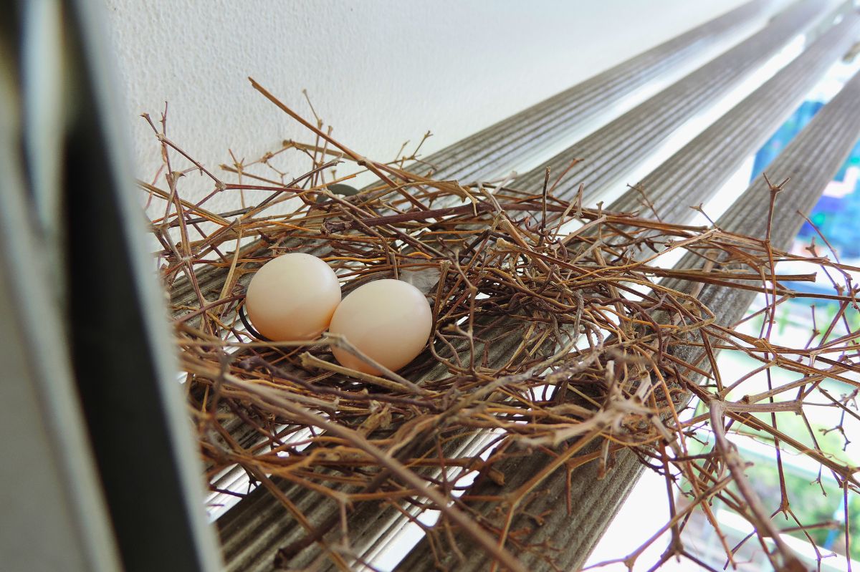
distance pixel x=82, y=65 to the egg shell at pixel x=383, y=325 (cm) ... 13
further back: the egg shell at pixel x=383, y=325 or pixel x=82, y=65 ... egg shell at pixel x=383, y=325
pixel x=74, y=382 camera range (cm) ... 12
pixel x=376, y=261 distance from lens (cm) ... 28
